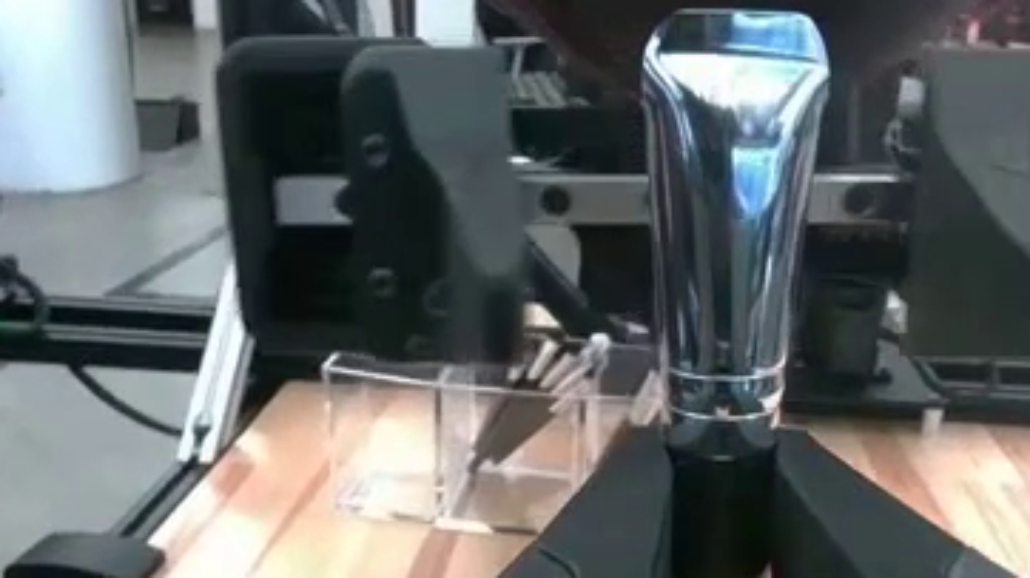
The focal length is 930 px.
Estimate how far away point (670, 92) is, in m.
0.090
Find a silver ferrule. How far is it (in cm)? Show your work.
Pixel: (735, 61)
Edge pixels: (735, 12), (735, 454)
Size in the image = 454 − 12 = 442 px
Actual size ≈ 4.5 cm
Depth = focal length × actual size / size in the image = 930 × 4.5 / 442 = 9.5 cm
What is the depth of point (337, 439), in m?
0.446
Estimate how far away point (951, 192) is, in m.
0.157
